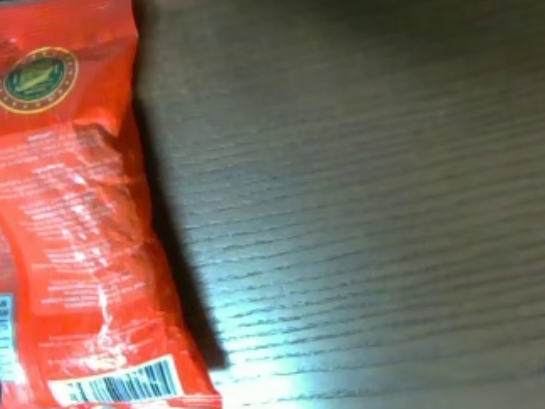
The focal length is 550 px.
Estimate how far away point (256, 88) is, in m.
0.203
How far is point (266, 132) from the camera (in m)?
0.205
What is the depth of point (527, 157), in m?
0.202
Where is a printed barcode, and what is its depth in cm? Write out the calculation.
Position in the image: (142, 382)
Endpoints: (59, 400), (175, 375)
Apparent size = √((175 - 59)² + (400 - 375)²) = 119 px
Physical size ≈ 4.2 cm
Depth = focal length × physical size / apparent size = 550 × 4.2 / 119 = 19.4 cm
